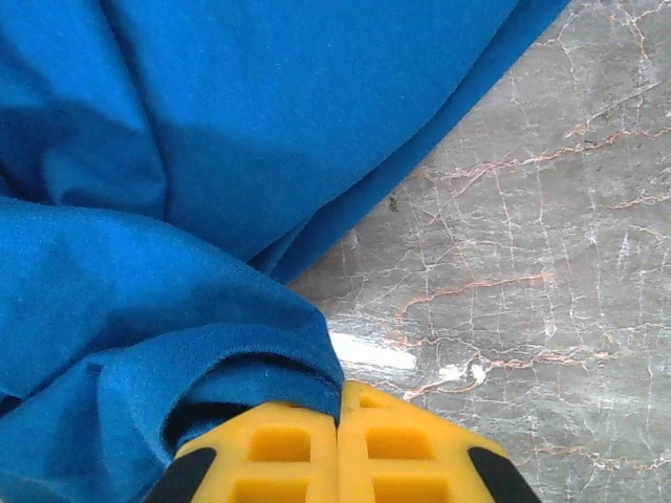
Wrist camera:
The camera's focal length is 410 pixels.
What is the distance between the camera and the point at (126, 471) (millimetres)?
=> Seen from the camera, the point at (126, 471) lies at a depth of 115 mm.
So how far is the shirt seen at (211, 157) from the point at (496, 315) (millimetres)?
=> Going straight from the shirt seen at (211, 157) to the point at (496, 315) covers 133 mm.
Which has the larger distance to the camera, the point at (401, 437) or the shirt seen at (211, 157)?
=> In terms of distance to the camera, between the point at (401, 437) and the shirt seen at (211, 157) the larger belongs to the shirt seen at (211, 157).
When you look at this picture and think about how far things are from the camera, which would you say is nearer, the point at (496, 315) or the point at (98, 460)?
=> Between the point at (496, 315) and the point at (98, 460), the one that comes first in depth is the point at (98, 460).
In this picture, how far from the camera is the point at (517, 268) (millimetres)?
=> Relative to the camera, the point at (517, 268) sits at a depth of 170 mm.
How much distance separates the camera from the point at (120, 70) (millimetres)?
=> From the lens, the point at (120, 70) is about 142 mm away.
From the point at (98, 460), how far is the point at (126, 471) (millimetres)?
=> The straight-line distance between the point at (98, 460) and the point at (126, 471) is 14 mm.
